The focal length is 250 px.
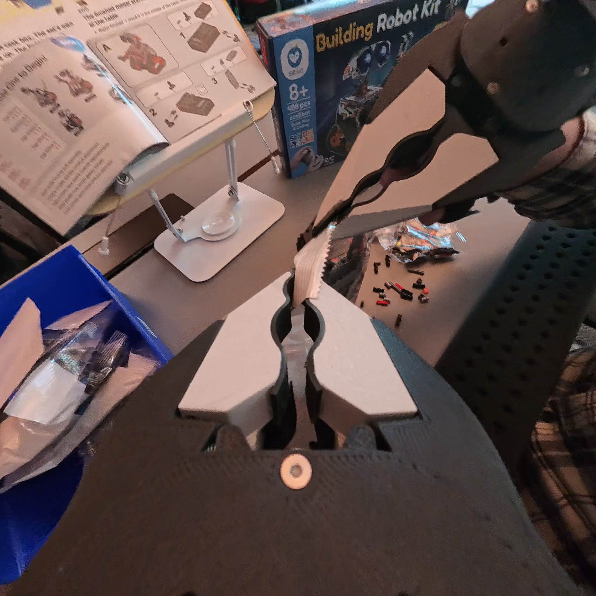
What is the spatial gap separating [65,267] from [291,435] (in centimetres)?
39.4

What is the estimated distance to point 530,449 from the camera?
0.844ft

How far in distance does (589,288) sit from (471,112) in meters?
0.329

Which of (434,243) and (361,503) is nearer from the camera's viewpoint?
(361,503)

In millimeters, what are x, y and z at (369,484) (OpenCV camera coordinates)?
(14, 35, 47)

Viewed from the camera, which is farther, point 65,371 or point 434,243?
point 434,243

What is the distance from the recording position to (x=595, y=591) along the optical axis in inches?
8.54

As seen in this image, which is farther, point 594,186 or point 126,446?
point 594,186

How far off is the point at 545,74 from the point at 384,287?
0.267 meters

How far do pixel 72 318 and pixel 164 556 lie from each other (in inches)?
16.19

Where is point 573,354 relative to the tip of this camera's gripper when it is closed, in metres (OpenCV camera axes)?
(0.332, 0.083, 0.149)

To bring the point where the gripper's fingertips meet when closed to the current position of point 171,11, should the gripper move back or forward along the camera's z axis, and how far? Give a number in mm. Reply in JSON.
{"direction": "forward", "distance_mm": 157}

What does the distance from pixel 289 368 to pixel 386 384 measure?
0.269 metres

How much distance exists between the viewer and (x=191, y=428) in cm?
6.0

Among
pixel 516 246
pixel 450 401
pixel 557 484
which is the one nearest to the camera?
pixel 450 401

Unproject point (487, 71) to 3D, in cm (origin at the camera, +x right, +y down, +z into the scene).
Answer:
(9.5, -11.4, 12.6)

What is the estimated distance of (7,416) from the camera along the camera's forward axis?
23.1 cm

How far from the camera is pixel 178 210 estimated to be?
52.6 centimetres

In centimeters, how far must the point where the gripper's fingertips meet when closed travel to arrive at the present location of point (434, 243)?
31.9

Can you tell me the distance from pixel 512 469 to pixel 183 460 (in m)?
0.317

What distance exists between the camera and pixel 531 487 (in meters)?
0.259

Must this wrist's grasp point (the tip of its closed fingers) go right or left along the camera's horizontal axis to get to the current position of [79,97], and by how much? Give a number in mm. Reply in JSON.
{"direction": "left", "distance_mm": 222}

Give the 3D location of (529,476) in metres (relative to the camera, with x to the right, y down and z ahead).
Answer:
(0.240, 0.185, 0.259)

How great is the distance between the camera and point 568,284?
1.037ft

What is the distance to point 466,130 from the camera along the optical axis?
137 mm

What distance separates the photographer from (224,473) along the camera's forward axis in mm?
49

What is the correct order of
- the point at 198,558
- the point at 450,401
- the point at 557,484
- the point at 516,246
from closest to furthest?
the point at 198,558, the point at 450,401, the point at 557,484, the point at 516,246
